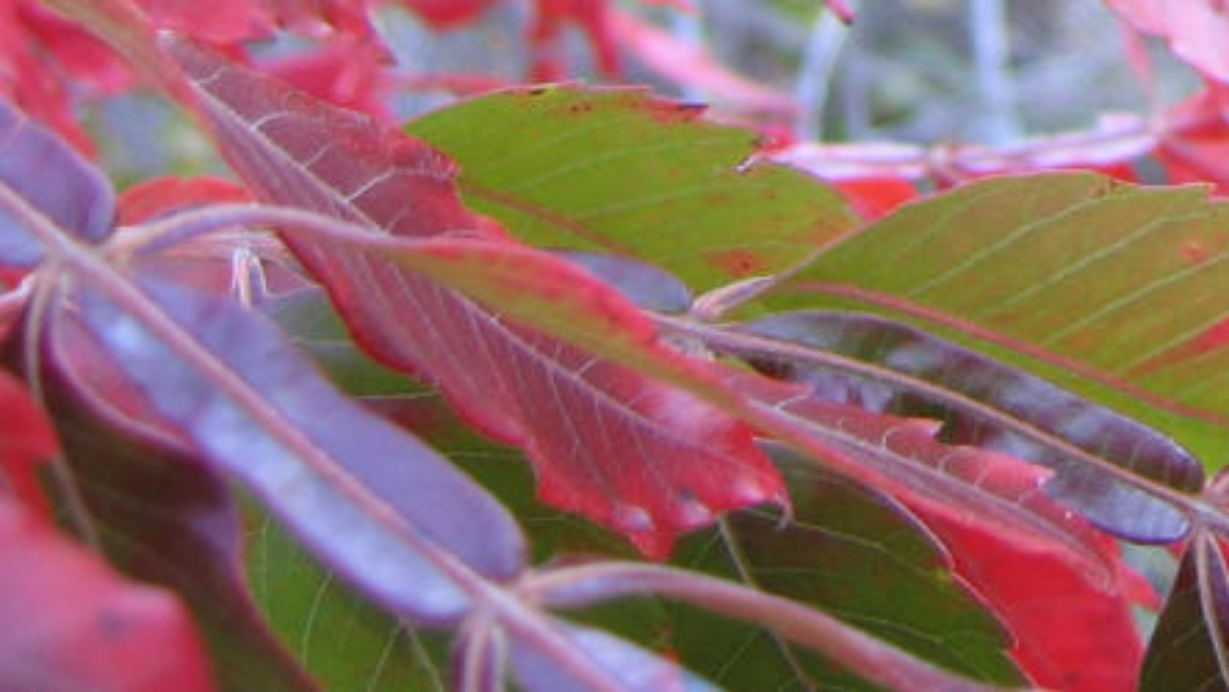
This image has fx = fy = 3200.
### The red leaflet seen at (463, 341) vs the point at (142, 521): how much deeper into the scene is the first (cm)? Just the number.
3.0

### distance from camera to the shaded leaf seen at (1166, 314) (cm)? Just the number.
24.5

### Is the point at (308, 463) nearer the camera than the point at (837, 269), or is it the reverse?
point at (308, 463)

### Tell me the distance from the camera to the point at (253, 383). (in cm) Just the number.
19.2

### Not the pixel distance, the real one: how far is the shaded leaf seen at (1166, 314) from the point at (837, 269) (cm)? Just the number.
2.6

